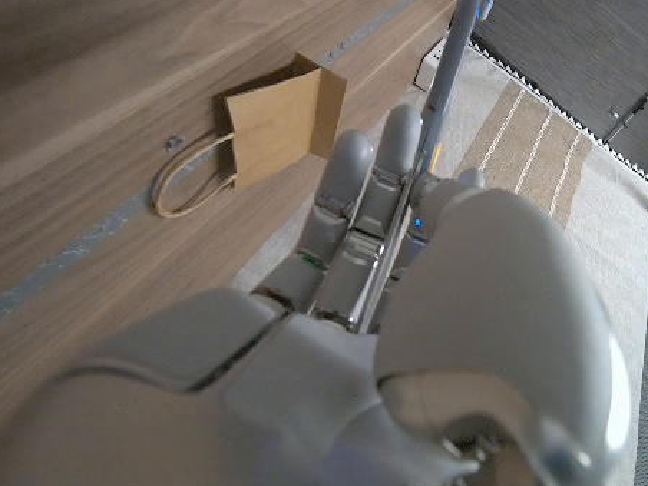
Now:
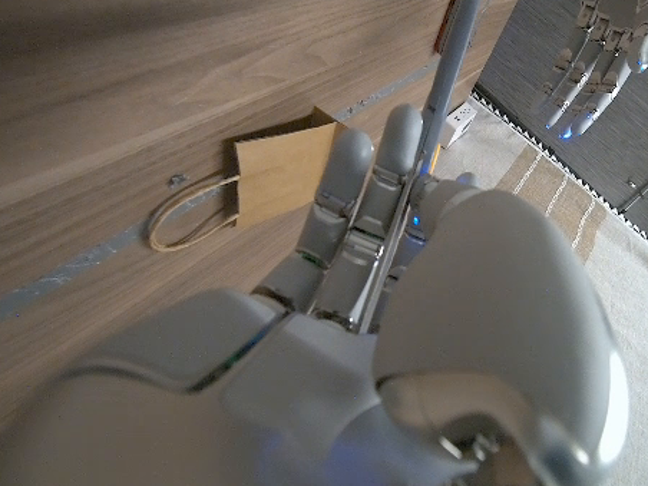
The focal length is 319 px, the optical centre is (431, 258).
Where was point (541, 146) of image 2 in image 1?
[523, 81]
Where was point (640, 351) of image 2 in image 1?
[626, 274]
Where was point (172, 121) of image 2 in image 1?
[162, 77]
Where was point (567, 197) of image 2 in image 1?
[552, 131]
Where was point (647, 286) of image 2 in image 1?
[631, 212]
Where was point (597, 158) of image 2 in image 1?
[579, 89]
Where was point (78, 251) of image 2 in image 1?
[92, 221]
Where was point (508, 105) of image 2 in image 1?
[487, 38]
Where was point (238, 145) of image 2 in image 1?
[229, 100]
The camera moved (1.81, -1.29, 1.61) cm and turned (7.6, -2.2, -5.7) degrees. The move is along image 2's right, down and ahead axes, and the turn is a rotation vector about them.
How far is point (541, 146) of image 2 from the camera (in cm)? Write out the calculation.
Same point in image 1: (523, 81)
Lens distortion: small, but non-square pixels can throw off triangulation
Estimated depth ≈ 110.2 cm
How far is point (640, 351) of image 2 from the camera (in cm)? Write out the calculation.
Same point in image 1: (626, 274)
Lens distortion: small, but non-square pixels can throw off triangulation
Estimated depth ≈ 80.6 cm
